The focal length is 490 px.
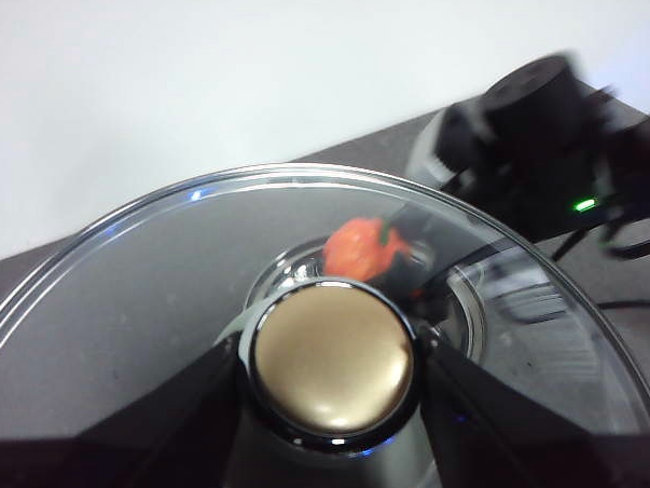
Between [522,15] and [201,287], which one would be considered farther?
[522,15]

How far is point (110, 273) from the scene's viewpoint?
0.191m

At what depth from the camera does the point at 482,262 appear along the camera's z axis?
21.0 cm

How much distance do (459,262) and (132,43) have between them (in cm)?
58.6

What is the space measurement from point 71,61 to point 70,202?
0.207 m

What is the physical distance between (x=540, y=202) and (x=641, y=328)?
0.430 metres

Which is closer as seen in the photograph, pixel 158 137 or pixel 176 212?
pixel 176 212

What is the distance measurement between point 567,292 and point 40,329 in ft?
0.653

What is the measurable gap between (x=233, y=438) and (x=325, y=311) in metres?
0.036

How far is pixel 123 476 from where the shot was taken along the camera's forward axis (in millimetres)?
67

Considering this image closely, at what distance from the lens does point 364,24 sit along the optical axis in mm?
797

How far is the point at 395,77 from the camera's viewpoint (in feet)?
2.986

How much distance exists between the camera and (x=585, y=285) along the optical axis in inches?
26.71

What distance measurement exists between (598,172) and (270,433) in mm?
277

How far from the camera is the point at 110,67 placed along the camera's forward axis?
641mm

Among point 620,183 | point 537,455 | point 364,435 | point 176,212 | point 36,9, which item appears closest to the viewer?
point 537,455

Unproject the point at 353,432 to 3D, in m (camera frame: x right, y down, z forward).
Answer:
(0.006, 0.038, 0.099)

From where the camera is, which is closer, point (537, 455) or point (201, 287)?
point (537, 455)

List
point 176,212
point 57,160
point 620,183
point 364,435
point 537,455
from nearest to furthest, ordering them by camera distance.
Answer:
point 537,455
point 364,435
point 176,212
point 620,183
point 57,160

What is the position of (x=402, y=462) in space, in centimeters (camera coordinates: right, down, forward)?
(1.9, 5.4, 12.2)

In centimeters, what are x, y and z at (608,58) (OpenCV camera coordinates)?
(68.5, -44.8, 118.3)

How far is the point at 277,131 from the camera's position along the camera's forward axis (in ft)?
2.797

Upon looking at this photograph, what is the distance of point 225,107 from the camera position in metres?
0.768
